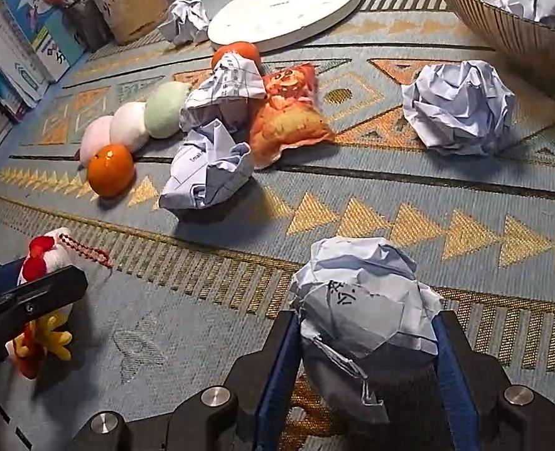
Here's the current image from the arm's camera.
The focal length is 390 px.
Query: From where this photo was taken, how far away is point column 554, row 76? In centimetres, please. Round it. Leave out the unit.
Result: 16
Query: Depth of point column 64, row 432 from the viewer? In centimetres, please. Round it. Leave out the unit.
Result: 19
Query: what depth is point column 470, row 364 at
In centimetres, please. Round it. Leave out the unit.
Result: 8
Query: What distance separates point column 550, row 408 from the camera? In centimetres, please. Round it. Leave out the unit.
Result: 6
Query: For this image, determine the depth of point column 382, row 15. In centimetres, please. Round it. Leave out the unit.
Result: 29
Query: Quick one: point column 317, row 149 or point column 94, row 100, which is farther out from the camera?
Result: point column 94, row 100
